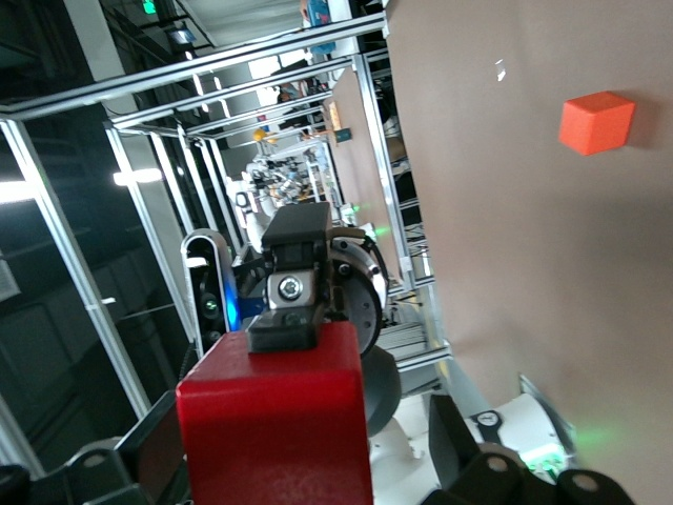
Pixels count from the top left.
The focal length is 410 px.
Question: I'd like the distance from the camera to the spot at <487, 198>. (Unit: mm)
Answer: 859

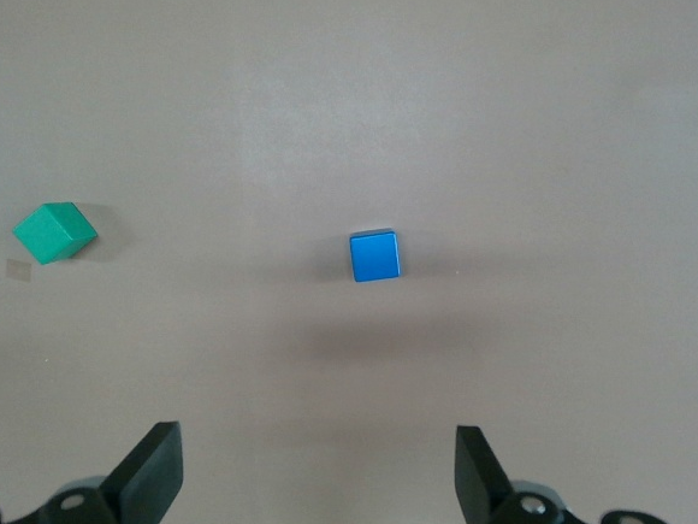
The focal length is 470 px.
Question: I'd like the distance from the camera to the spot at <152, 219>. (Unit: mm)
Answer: 548

